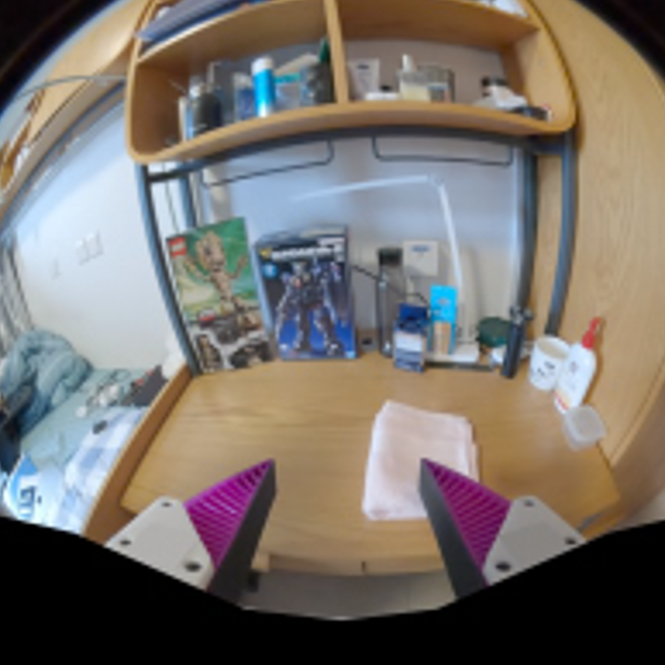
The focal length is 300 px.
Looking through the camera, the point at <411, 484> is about 375 millimeters away.
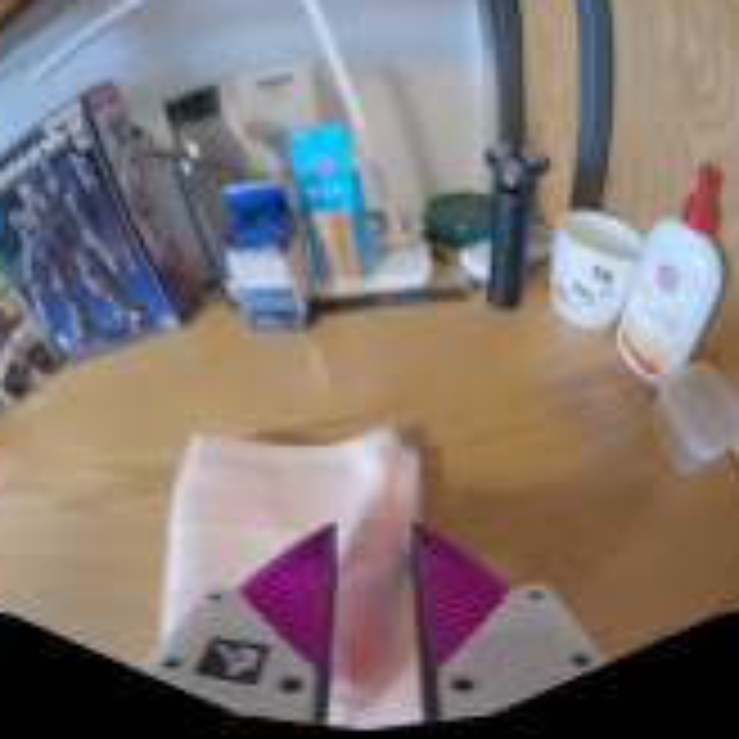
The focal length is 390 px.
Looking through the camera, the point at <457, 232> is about 449 millimeters away.
